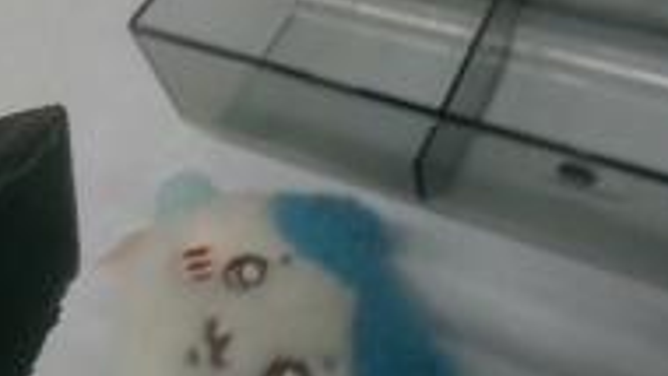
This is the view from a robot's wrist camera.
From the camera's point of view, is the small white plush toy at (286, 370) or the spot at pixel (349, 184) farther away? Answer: The spot at pixel (349, 184).
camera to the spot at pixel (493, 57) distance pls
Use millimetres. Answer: 172 millimetres.
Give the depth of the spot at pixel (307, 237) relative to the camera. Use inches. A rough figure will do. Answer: 5 inches.
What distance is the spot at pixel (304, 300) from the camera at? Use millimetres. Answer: 129 millimetres.
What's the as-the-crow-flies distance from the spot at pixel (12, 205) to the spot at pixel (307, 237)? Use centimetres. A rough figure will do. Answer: 7 centimetres.
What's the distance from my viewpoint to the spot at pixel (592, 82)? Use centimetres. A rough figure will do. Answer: 18 centimetres.
